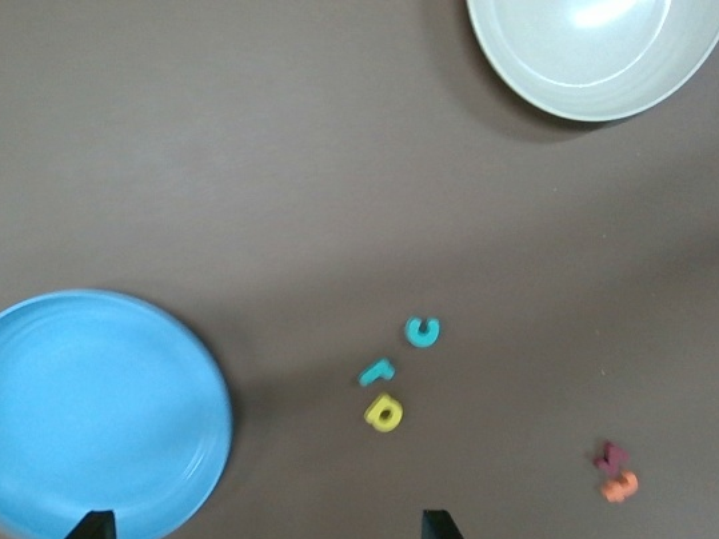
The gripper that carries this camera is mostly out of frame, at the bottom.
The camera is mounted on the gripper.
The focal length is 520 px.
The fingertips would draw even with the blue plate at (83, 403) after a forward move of 21.3 centimeters.
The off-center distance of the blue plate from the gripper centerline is 15.1 centimeters left.
